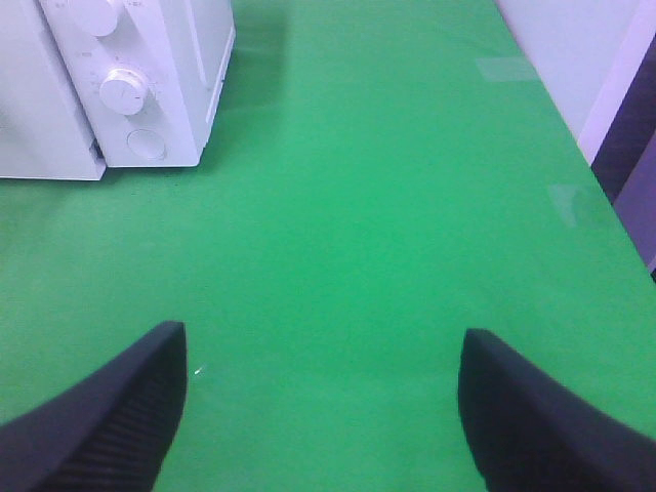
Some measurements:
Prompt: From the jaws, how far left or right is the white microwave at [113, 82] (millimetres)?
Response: 173 mm left

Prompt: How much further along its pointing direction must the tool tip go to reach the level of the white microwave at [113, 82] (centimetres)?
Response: 34.9 cm

